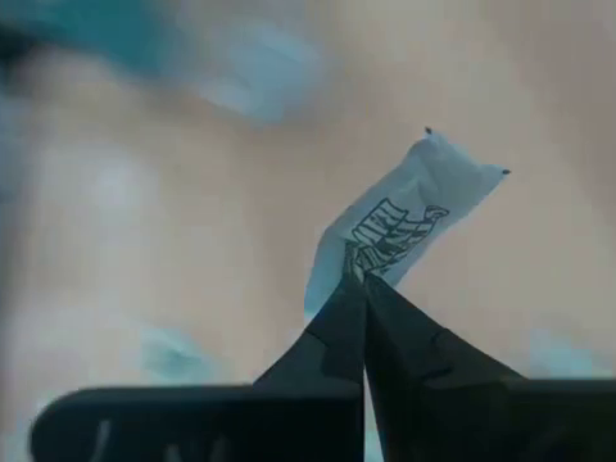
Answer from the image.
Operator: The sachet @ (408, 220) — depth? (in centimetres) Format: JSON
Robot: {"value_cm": 11.6}
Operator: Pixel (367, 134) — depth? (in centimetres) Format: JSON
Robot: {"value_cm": 29.7}
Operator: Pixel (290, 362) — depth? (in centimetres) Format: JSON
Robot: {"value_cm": 6.3}
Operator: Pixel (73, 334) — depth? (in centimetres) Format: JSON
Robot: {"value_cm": 35.6}
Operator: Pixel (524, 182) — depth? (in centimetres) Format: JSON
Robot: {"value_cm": 23.5}
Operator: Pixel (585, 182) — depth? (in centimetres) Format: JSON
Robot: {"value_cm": 22.0}
